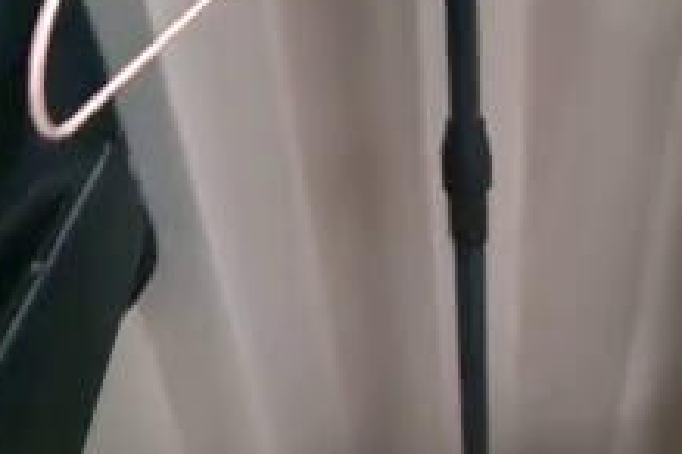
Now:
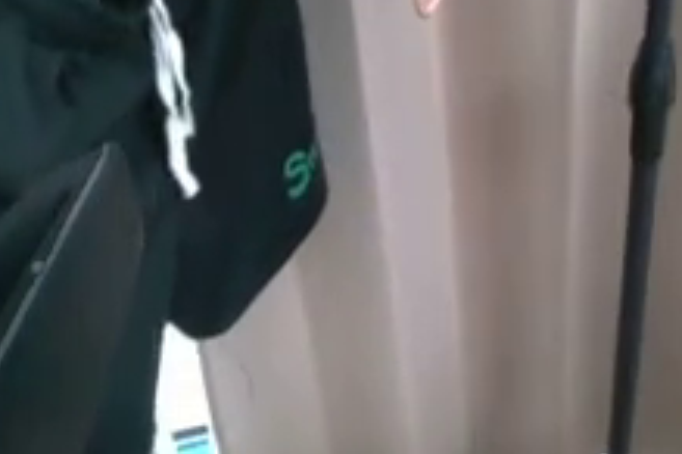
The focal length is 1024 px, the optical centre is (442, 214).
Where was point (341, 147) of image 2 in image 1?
[171, 212]
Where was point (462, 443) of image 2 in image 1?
out of view
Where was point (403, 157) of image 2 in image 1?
[243, 219]
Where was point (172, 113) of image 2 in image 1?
out of view
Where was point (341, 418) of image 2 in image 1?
out of view
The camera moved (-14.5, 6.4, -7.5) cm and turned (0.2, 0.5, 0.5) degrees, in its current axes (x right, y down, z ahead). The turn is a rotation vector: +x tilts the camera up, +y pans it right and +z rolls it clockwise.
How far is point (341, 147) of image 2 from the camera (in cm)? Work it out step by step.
In image 1: (171, 212)
Lens distortion: small
Without the rotation = (171, 212) rotated by (-0.2, -0.5, -0.5) degrees = (161, 218)
Disparity in x = 161 - 341 = -180 px
Pixels from centre = 161 - 442 = -281 px
Depth = (focal length * move right - pixels from centre * move ahead) / disparity = (1024 * (-14.5) - (-281) * (-7.5)) / (-180) = (-14848 - 2107.5) / (-180) = -16955.5 / (-180) = 94.2 cm
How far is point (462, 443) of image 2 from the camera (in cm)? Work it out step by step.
In image 1: out of view, so can't triangulate
Depth by eye: about 130.7 cm
